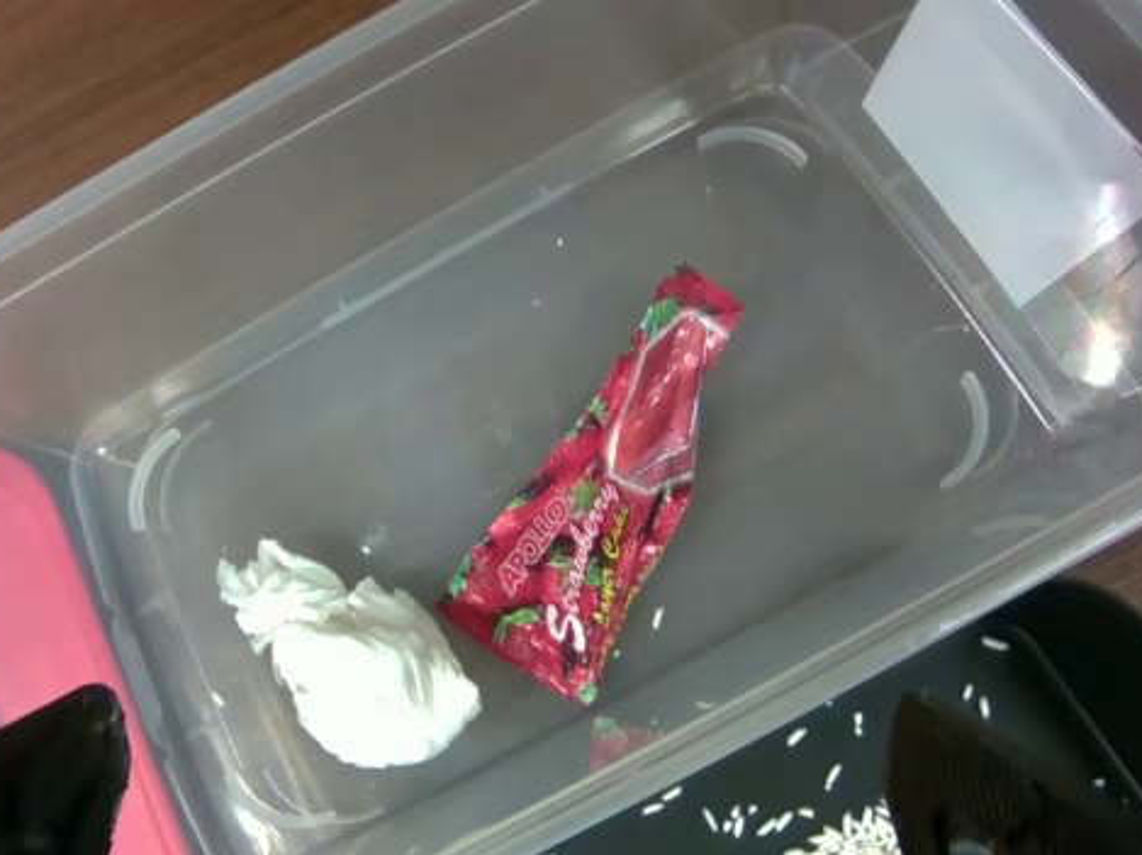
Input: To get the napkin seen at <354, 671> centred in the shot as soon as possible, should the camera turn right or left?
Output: left
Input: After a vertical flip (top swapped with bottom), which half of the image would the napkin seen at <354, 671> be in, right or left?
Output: left
